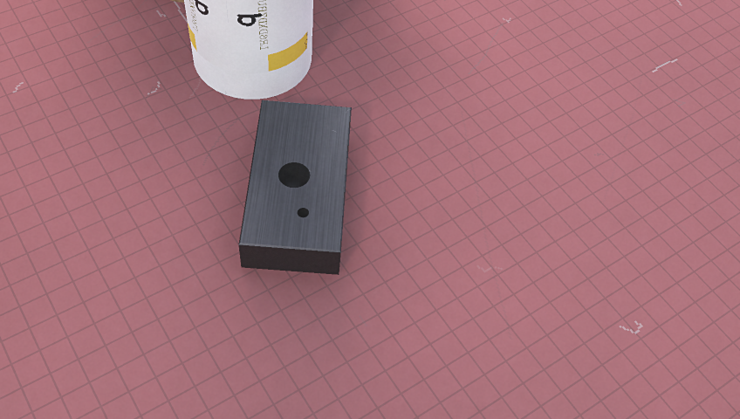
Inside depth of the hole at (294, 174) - 0.4 inches
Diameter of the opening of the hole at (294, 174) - 0.4 inches
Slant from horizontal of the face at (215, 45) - 90 deg
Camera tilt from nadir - 34 deg
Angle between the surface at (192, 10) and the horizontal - 89 deg
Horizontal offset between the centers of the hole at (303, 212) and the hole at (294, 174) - 0.6 inches
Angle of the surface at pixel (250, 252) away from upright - 0 deg
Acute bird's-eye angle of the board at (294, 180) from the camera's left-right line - 88 deg
